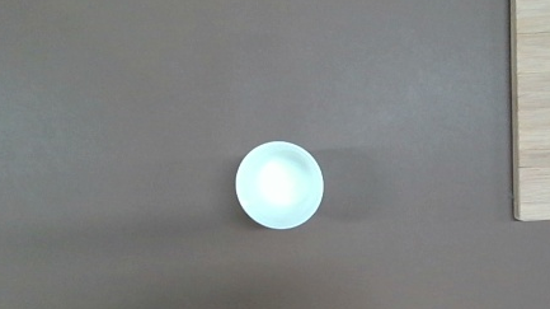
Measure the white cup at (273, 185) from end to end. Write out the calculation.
Real size ≈ 7.7 cm
Endpoints: (235, 185), (323, 185)
Size in the image = 323 − 235 = 88 px
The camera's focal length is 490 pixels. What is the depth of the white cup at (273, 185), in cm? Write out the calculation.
Distance from the camera = focal length × real size ÷ size in the image = 490 × 7.7 ÷ 88 = 42.9 cm
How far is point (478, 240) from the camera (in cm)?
51.8
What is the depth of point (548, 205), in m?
0.502
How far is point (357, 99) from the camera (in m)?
0.499
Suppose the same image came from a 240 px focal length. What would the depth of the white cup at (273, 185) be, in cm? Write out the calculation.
Distance from the camera = focal length × real size ÷ size in the image = 240 × 7.7 ÷ 88 = 21.0 cm
